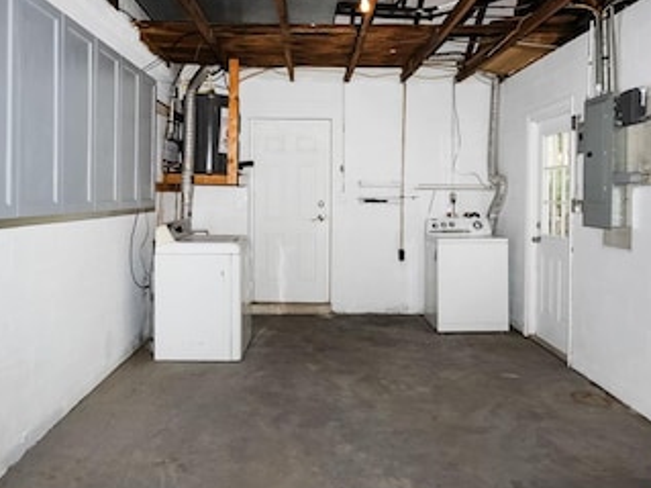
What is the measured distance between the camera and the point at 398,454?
8.84ft

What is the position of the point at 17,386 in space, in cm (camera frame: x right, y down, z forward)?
(-143, 65, 251)

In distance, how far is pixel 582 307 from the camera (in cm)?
374

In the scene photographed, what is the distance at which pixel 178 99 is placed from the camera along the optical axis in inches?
182

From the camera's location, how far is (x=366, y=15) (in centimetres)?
304

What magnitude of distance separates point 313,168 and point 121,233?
211cm

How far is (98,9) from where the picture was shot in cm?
310

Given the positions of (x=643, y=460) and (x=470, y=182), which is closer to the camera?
(x=643, y=460)

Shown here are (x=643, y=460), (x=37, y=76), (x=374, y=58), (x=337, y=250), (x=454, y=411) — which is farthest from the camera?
(x=337, y=250)

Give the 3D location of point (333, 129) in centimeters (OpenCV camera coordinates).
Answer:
(8, -117, 528)

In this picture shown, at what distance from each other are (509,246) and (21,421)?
3.90 meters

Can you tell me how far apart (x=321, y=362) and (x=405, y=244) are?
6.03ft

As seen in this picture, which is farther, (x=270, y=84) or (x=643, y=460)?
(x=270, y=84)

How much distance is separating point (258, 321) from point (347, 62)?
255 centimetres

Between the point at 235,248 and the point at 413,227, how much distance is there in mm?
2179

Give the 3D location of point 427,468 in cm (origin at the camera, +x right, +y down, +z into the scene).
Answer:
(46, 101, 257)

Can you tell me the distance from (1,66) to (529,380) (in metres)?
3.46

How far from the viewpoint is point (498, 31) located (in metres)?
3.80

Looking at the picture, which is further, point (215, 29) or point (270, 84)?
point (270, 84)

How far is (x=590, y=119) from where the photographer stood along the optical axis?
3.31 metres

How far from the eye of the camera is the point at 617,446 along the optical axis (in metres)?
2.80

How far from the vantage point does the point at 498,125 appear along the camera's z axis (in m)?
5.12

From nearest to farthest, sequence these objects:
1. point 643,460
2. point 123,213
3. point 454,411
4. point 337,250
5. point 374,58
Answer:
1. point 643,460
2. point 454,411
3. point 123,213
4. point 374,58
5. point 337,250
